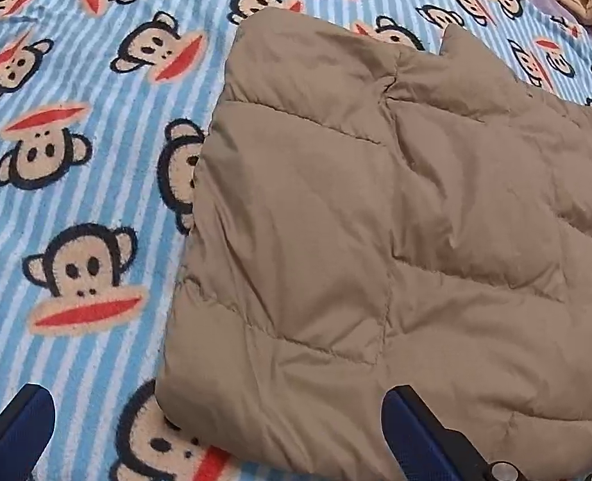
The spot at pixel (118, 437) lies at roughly 17.3 centimeters from the camera.
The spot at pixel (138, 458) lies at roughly 17.2 centimeters from the camera.
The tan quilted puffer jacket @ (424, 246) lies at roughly 20.0 centimeters from the camera.
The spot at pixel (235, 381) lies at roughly 17.1 centimeters from the camera.
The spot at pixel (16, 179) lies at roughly 22.1 centimeters from the camera.
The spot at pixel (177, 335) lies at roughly 17.0 centimeters from the camera.
